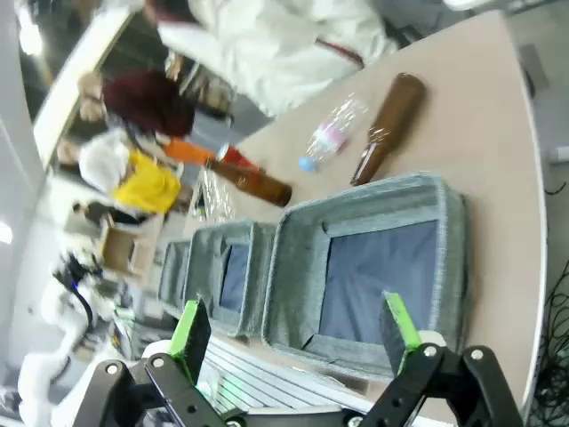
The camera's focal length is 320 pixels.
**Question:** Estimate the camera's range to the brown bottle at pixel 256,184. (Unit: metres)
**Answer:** 0.645

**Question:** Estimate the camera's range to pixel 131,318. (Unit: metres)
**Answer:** 2.125

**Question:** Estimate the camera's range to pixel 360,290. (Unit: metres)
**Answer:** 0.453

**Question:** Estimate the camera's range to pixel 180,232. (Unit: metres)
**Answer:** 2.634

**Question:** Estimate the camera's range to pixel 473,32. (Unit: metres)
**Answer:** 0.397

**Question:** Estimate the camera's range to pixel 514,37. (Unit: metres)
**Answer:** 1.184

